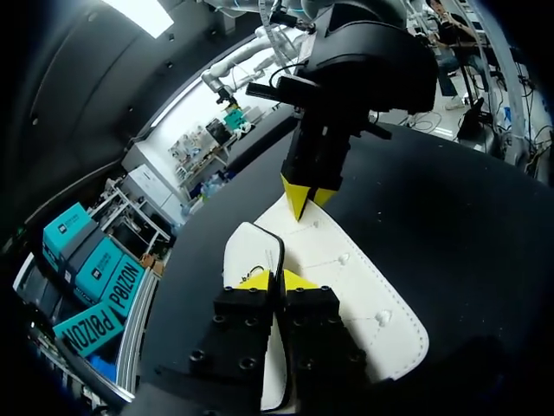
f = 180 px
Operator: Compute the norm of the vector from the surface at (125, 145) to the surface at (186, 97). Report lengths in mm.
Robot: 2204 millimeters
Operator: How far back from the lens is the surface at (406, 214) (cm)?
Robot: 15 centimeters
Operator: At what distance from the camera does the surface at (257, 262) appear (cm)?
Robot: 16 centimeters
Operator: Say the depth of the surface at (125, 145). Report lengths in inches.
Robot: 142 inches
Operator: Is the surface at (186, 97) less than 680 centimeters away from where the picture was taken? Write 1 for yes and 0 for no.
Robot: 1
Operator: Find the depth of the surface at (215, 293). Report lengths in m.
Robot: 0.26 meters
